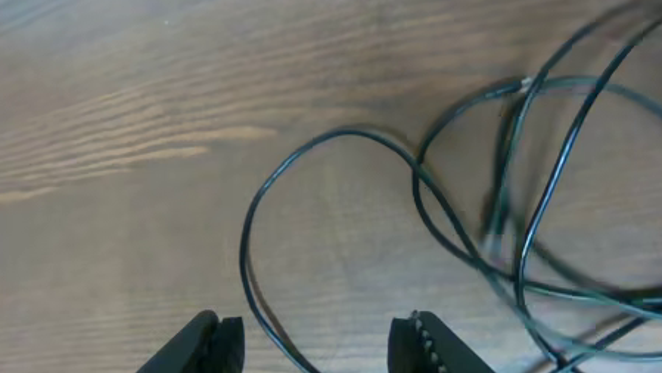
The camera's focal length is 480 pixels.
Input: hey which is further back, the spot at (x=8, y=308) or the spot at (x=429, y=210)
Use a full sentence.
Output: Of the spot at (x=8, y=308) and the spot at (x=429, y=210), the one with the larger depth is the spot at (x=8, y=308).
Input: Camera distance of the spot at (x=118, y=14)? Use a full sentence.
Output: The spot at (x=118, y=14) appears at a camera distance of 17.9 inches.
Input: Calculate the distance from the spot at (x=429, y=210) to the spot at (x=118, y=14). Use a full sentence.
Output: distance from the spot at (x=429, y=210) to the spot at (x=118, y=14) is roughly 13.9 inches
Input: Range to the spot at (x=451, y=134)? Use a full sentence.
Output: The z-distance from the camera to the spot at (x=451, y=134) is 13.2 inches.
Input: Who's closer to the camera, the spot at (x=40, y=78) or the spot at (x=226, y=72)? Use a full sentence.
Output: Depth-wise, of the spot at (x=40, y=78) and the spot at (x=226, y=72), the nearer is the spot at (x=226, y=72).
Input: Give me the range from the camera to the spot at (x=451, y=357). Use a full sentence.
Output: The spot at (x=451, y=357) lies at roughly 3.0 inches from the camera.
Input: Can you measure the spot at (x=8, y=308) to the spot at (x=226, y=72)? Use a full sentence.
Output: In the real scene, the spot at (x=8, y=308) and the spot at (x=226, y=72) are separated by 11.2 inches, point to point.
Input: Estimate, in the real 3D scene, the distance from the spot at (x=451, y=134) to the spot at (x=451, y=357). Use a full sentence.
Output: Measured in 3D, the distance from the spot at (x=451, y=134) to the spot at (x=451, y=357) is 10.8 inches.
